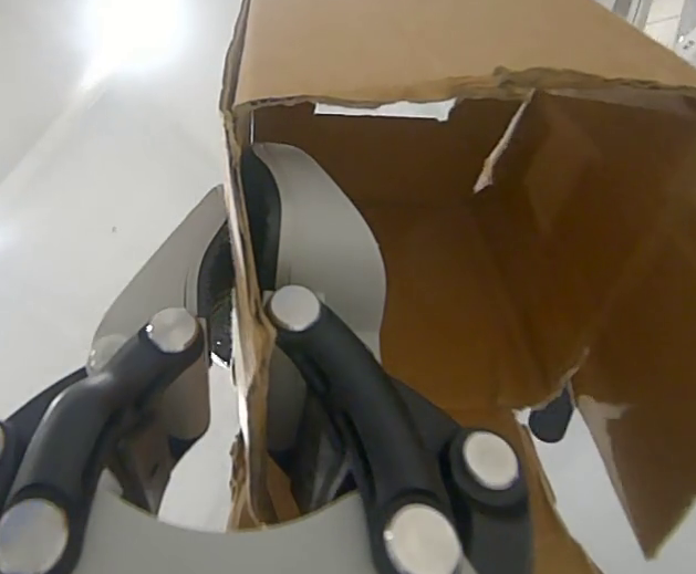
From the surface at [201, 298] to the surface at [668, 162] it is 10.3cm.
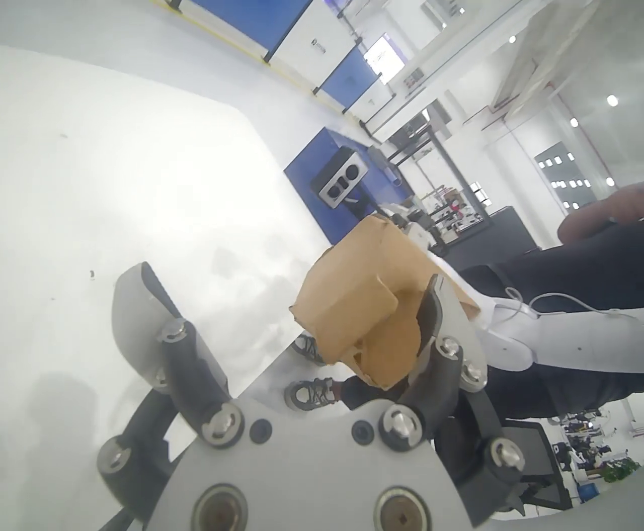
From the surface at [304, 64] to the surface at [153, 426] it is 487.0cm.
